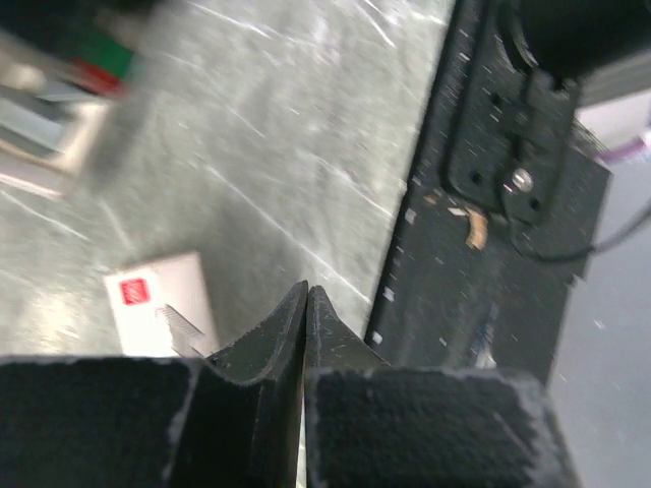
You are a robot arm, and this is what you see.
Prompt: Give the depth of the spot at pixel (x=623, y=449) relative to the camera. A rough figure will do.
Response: ~10 in

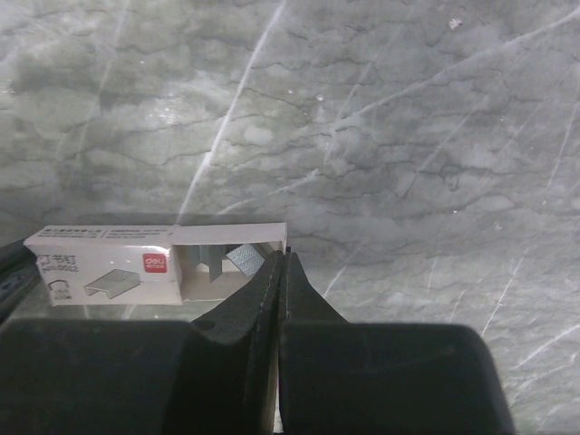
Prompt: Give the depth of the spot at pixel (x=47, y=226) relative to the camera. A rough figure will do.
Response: ~6 in

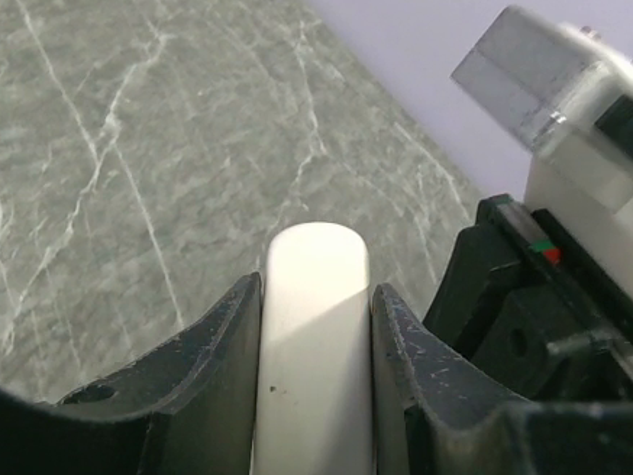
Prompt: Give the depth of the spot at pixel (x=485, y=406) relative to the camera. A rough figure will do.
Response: ~3 in

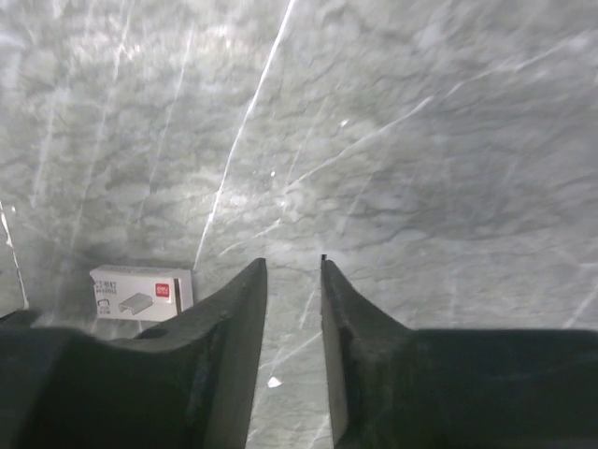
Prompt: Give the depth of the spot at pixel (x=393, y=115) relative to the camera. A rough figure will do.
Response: ~8 in

